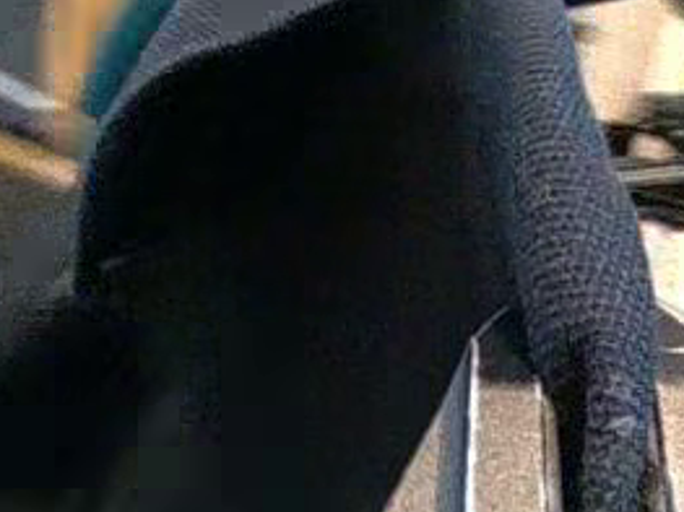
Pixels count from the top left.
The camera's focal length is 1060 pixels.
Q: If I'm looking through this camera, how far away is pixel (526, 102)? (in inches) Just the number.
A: 4.0
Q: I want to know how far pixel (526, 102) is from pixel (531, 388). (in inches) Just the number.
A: 1.3
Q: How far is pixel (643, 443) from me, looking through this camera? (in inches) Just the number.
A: 3.0
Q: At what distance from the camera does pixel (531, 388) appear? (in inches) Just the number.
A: 3.2
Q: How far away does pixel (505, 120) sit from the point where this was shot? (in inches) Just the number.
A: 4.0
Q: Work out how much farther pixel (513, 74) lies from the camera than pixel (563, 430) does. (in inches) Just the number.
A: 1.0
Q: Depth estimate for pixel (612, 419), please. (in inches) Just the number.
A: 3.1
